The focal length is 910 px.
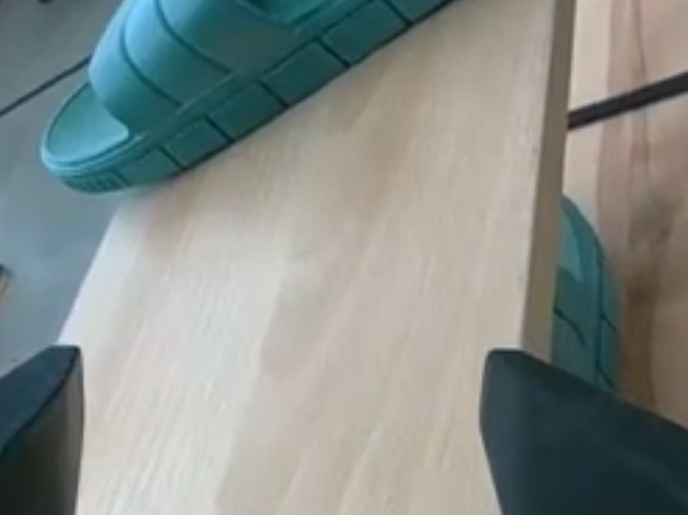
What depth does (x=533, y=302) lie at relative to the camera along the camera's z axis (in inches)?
8.26

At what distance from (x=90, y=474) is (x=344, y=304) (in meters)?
0.10

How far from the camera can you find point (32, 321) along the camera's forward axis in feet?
8.54

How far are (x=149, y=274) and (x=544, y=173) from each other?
5.98 inches

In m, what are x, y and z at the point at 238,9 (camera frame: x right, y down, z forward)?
(-0.036, -0.084, 0.302)

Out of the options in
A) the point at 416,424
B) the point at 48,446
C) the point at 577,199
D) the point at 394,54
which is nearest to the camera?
the point at 48,446

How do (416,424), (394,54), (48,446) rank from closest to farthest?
(48,446) → (416,424) → (394,54)

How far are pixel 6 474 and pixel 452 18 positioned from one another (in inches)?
9.88

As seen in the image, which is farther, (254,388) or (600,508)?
(254,388)

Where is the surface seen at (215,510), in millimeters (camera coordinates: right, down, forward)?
(-33, 64, 228)

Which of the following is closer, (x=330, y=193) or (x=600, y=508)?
(x=600, y=508)

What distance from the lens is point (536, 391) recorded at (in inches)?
3.76

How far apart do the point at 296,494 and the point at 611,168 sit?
0.27 metres

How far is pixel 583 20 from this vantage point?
50.2 cm

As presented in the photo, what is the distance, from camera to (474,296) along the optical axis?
21.9 centimetres

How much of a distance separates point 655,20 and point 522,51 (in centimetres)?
23.6

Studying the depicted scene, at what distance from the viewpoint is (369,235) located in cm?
25.6

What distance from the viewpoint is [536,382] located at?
99mm

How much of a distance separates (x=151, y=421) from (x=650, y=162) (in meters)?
0.26

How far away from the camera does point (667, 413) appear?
341 mm

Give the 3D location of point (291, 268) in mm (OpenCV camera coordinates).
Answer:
(-17, 3, 269)

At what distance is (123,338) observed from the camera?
0.31 metres

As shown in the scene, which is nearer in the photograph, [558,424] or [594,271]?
[558,424]
